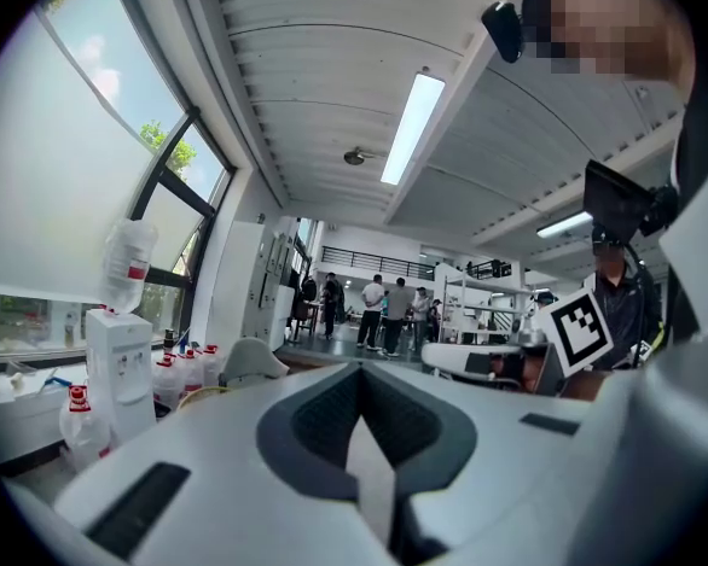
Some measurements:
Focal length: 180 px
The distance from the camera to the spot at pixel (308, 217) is 10.2 ft.
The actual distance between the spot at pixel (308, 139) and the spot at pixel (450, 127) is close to 4.9 ft.
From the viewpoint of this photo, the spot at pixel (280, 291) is 8.5 ft away.
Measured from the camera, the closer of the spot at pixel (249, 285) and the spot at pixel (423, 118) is the spot at pixel (423, 118).
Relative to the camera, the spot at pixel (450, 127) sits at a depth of 4.1 ft.
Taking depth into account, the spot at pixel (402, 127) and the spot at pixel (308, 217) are 7.6 ft apart.
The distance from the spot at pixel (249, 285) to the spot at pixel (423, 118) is 6.9 ft.
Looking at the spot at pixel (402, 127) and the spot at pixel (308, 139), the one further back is the spot at pixel (308, 139).
